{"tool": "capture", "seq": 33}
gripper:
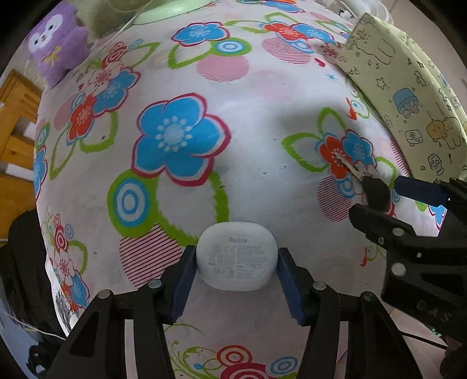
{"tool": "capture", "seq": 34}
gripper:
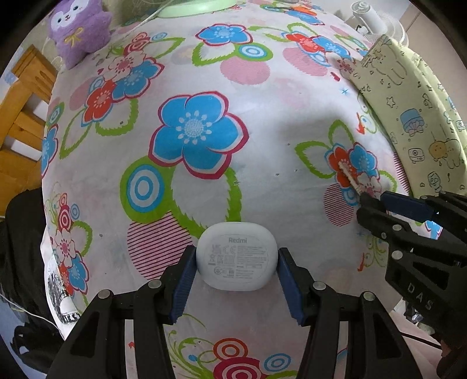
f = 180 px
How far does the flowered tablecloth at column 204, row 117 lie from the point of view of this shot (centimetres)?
I'd estimate 14.6 cm.

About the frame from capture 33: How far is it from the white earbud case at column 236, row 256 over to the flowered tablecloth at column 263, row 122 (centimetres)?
10.8 cm

